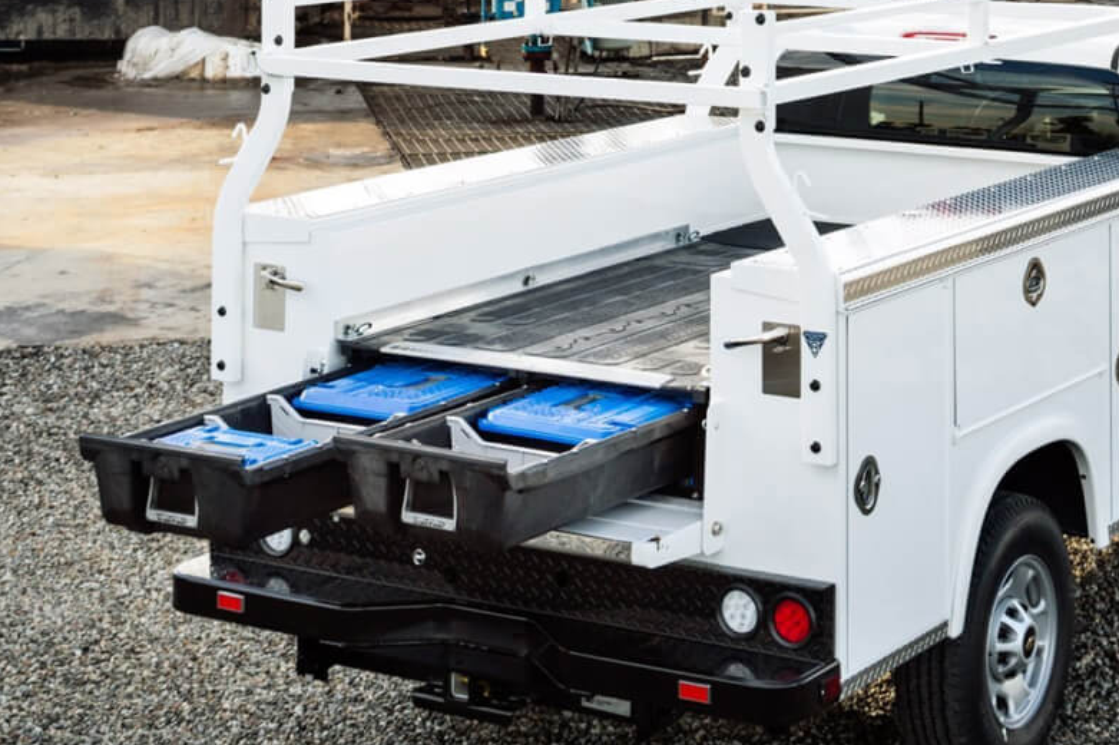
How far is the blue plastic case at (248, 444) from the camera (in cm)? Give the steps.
Opposite edges: (156, 442), (321, 444)
Real size ≈ 36.7 cm
Size in the image = √((321 - 156)² + (444 - 442)²) = 165 px
Focal length ≈ 2170 px
Distance = focal length × real size / size in the image = 2170 × 36.7 / 165 = 482.7 cm
